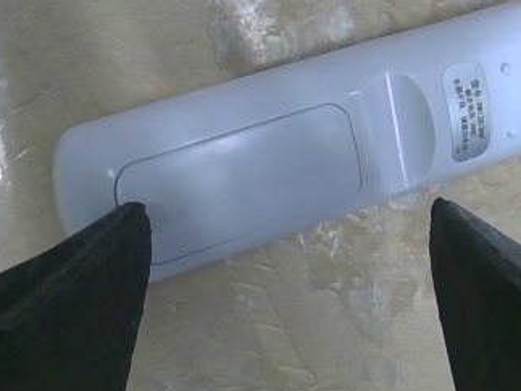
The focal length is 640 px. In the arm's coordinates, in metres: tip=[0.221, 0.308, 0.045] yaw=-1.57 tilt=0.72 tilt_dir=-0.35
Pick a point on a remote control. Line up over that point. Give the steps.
Remote control: pixel (312, 144)
Where the gripper would land: (270, 196)
Gap right in the picture ≈ 0.011 m
Gap up in the picture ≈ 0.013 m
Picture right, in the arm's axes = (cos(yaw), sin(yaw)) = (cos(-1.57), sin(-1.57)) = (0.001, -1.000)
Picture up, in the arm's axes = (-sin(yaw), cos(yaw)) = (1.000, 0.001)
Move = gap right × picture right + gap up × picture up = 0.011 × (0.001, -1.000) + 0.013 × (1.000, 0.001) = (0.013, -0.011) m
Goal = tip + move = (0.221, 0.308) + (0.013, -0.011) = (0.234, 0.297) m
Distance to move = √(0.013² + (-0.011)²) = 0.017 m
Lined up before moving (within 0.02 m)? 0.017 < 0.02, so yes
